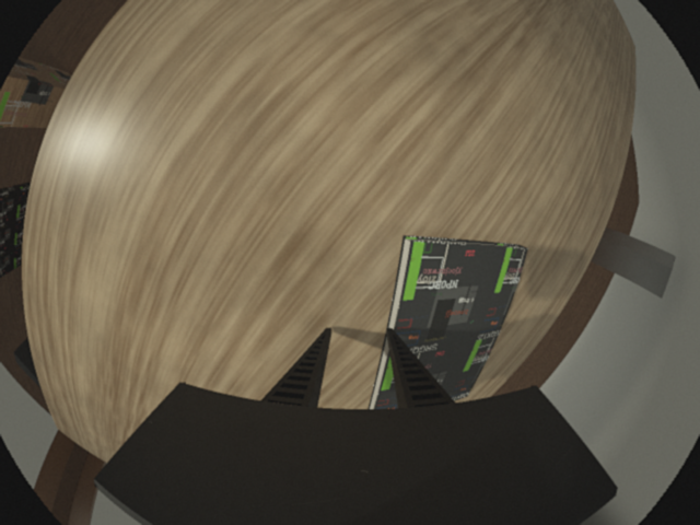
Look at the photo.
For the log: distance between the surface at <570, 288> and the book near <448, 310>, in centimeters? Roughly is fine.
25 cm
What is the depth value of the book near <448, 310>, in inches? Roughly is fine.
7 in
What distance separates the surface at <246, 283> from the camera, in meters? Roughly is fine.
0.14 m
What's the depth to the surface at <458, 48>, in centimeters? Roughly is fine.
11 cm
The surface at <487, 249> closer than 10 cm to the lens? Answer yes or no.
No
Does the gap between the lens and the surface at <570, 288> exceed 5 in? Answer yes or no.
Yes
